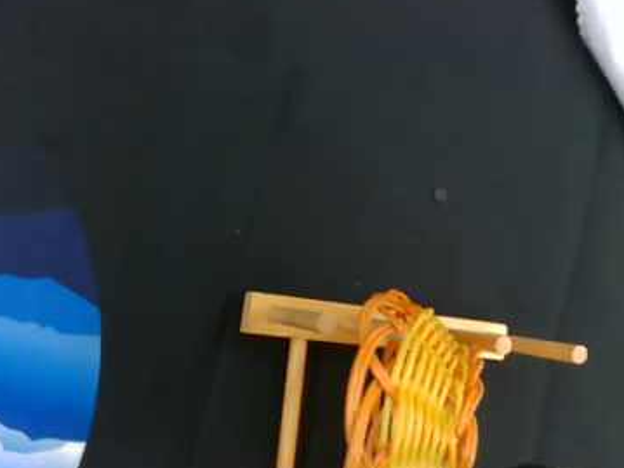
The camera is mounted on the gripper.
Could you figure out which of the spot at 106,134 and the spot at 619,120 is farther away? Return JSON. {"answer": "spot at 619,120"}
how far is it the spot at 327,256 to the spot at 47,91
[mm] Return JSON. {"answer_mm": 159}
Work out how far the spot at 327,256 is from the camera's viewpoint. [mm] Return JSON. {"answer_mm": 433}
Camera distance of the spot at 65,280 in mm? Return JSON. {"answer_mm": 397}
